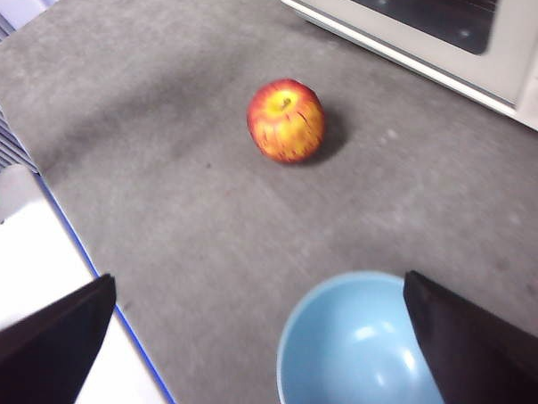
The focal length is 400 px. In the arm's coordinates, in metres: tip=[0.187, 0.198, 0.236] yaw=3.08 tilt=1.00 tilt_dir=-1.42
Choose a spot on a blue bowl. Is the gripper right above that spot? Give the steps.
Blue bowl: at (348, 348)
Where the gripper would land: (345, 388)
Gap right in the picture ~ 0.005 m
Gap up in the picture ~ 0.025 m
Picture right, in the arm's axes = (cos(yaw), sin(yaw)) = (cos(3.08), sin(3.08)) = (-0.998, 0.062)
Picture up, in the arm's axes = (-sin(yaw), cos(yaw)) = (-0.062, -0.998)
Move = gap right * picture right + gap up * picture up = 0.005 * (-0.998, 0.062) + 0.025 * (-0.062, -0.998) = (-0.007, -0.025) m
Target = tip + move = (0.187, 0.198) + (-0.007, -0.025) = (0.180, 0.173) m
Length of the move = sqrt((-0.007)**2 + (-0.025)**2) = 0.026 m
Lined up (within 0.02 m)? 0.026 >= 0.02, so no
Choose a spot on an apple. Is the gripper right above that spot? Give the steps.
Apple: at (285, 114)
Where the gripper would land: (345, 388)
Gap right in the picture ~ -0.022 m
Gap up in the picture ~ 0.211 m
Picture right, in the arm's axes = (cos(yaw), sin(yaw)) = (cos(3.08), sin(3.08)) = (-0.998, 0.062)
Picture up, in the arm's axes = (-sin(yaw), cos(yaw)) = (-0.062, -0.998)
Move = gap right * picture right + gap up * picture up = -0.022 * (-0.998, 0.062) + 0.211 * (-0.062, -0.998) = (0.009, -0.212) m
Target = tip + move = (0.187, 0.198) + (0.009, -0.212) = (0.196, -0.014) m
Length of the move = sqrt(0.009**2 + (-0.212)**2) = 0.212 m
Lined up (within 0.02 m)? 0.212 >= 0.02, so no
